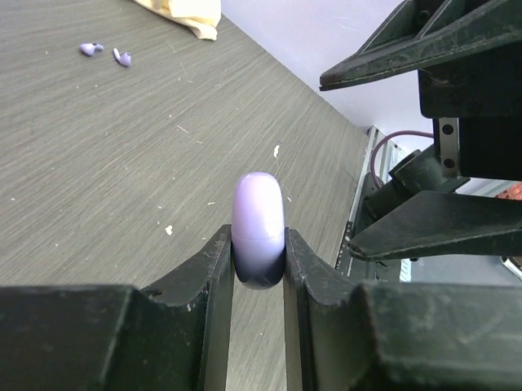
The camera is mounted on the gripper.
(1) I'm curious how wide the lilac charging case located at x=258, y=212 is.
Solution: 1.9 cm
(2) Distance, the lilac charging case located at x=258, y=212 to the earbud located at x=87, y=49?
Solution: 39.7 cm
(3) Figure out the length of the lilac charging case located at x=258, y=212.
Solution: 4.5 cm
